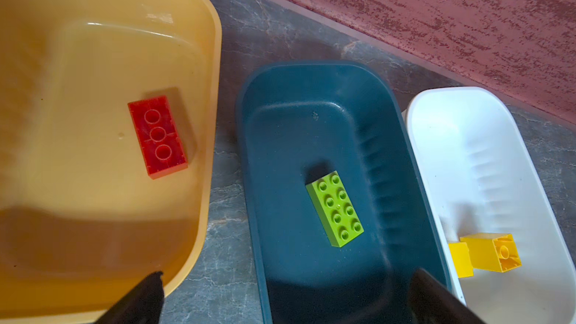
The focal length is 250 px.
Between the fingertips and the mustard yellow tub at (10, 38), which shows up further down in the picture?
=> The fingertips are further down in the picture.
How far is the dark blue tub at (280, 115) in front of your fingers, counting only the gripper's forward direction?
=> Around 20.1 centimeters forward.
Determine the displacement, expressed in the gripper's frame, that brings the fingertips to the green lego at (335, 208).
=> The gripper should go 5.2 centimeters to the right, 7.9 centimeters down and 13.3 centimeters forward.
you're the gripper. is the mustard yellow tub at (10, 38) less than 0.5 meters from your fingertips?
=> yep
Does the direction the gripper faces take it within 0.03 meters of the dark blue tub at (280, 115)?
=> yep
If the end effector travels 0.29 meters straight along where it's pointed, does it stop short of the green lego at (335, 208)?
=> nope
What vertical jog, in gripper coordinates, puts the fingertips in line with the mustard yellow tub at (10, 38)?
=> It's 6.9 centimeters up in the gripper's frame.
